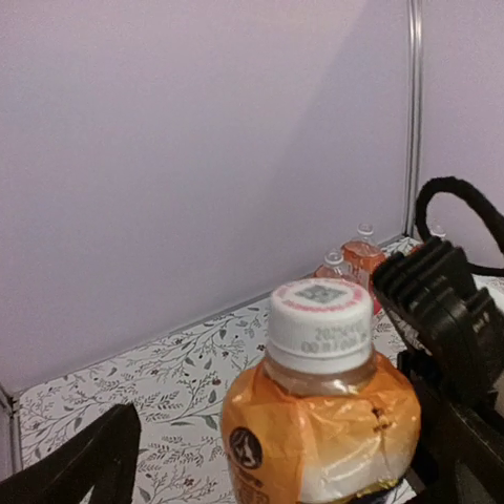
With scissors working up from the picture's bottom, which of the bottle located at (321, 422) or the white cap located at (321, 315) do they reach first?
the bottle
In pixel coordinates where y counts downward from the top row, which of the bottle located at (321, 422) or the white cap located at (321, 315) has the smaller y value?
the white cap
